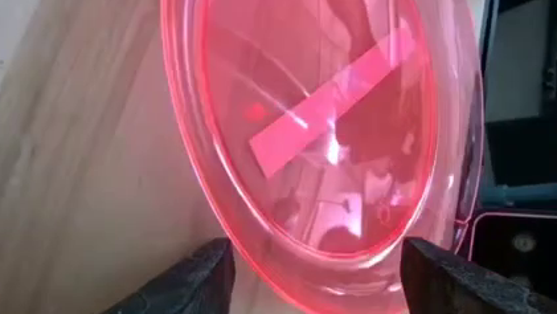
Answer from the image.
Q: In gripper terms, how much left/right and up/down until the tool tip points at the pink plate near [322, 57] in centimetres? Roughly is fine.
A: right by 0, then up by 5
Q: In gripper-forward terms, how far away is the pink plate from the tips in centimetres? Roughly is fine. Digits only.
A: 4
